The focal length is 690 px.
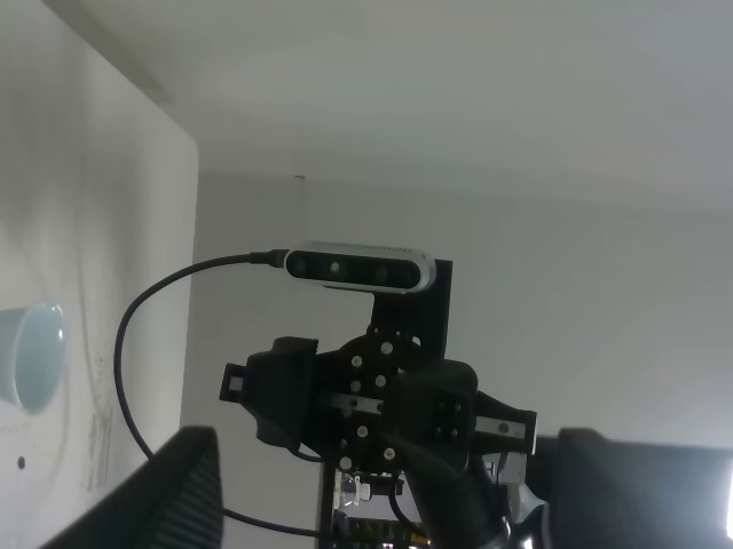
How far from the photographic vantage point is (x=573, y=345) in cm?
151.1

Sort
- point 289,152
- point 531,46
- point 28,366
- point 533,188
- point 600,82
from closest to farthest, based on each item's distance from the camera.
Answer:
point 28,366 < point 531,46 < point 600,82 < point 289,152 < point 533,188

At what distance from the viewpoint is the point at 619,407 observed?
60.04 inches

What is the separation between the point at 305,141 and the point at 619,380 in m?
0.896

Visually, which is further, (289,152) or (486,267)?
(486,267)

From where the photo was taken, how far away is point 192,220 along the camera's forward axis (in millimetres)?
833

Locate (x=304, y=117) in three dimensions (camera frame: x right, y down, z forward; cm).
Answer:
(-9.0, -21.6, 92.1)

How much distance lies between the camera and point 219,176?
55.85 inches

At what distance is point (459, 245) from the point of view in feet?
4.841

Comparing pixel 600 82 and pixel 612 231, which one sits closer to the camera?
pixel 600 82

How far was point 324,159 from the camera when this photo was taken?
120.3cm

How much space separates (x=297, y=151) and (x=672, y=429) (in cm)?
102.6

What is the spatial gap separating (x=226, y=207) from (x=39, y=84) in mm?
996

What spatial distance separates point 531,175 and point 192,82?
2.116 feet

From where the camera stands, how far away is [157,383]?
0.723m

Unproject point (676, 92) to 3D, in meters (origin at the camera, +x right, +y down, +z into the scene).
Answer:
(0.316, -0.196, 0.729)

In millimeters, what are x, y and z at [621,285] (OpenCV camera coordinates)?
(538, 11, 1511)

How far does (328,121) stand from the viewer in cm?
93.5

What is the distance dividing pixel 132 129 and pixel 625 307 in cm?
119.6

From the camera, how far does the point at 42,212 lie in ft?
1.462

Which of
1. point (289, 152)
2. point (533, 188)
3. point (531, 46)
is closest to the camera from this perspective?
point (531, 46)

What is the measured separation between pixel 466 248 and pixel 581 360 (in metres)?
0.352

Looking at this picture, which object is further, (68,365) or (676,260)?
(676,260)
